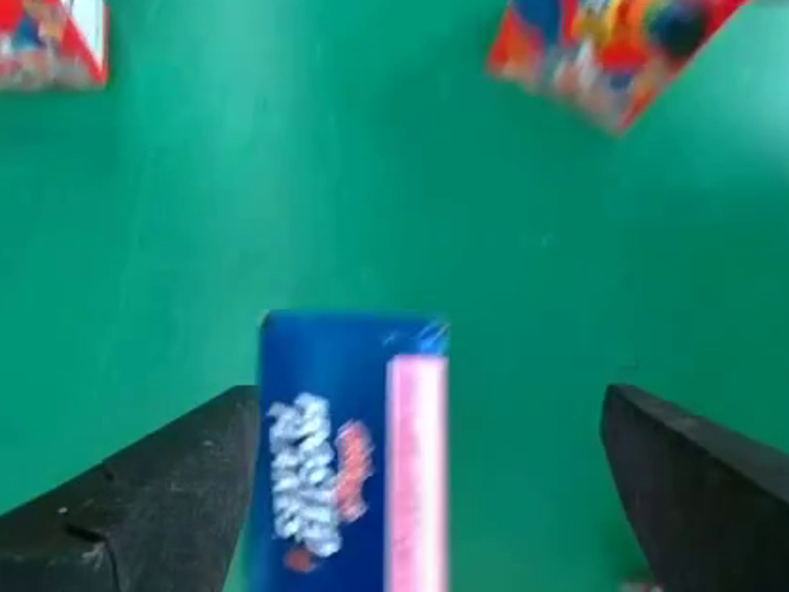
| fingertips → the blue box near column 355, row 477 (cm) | 2.9 |
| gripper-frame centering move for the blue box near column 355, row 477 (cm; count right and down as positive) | -1.7, 2.0 |
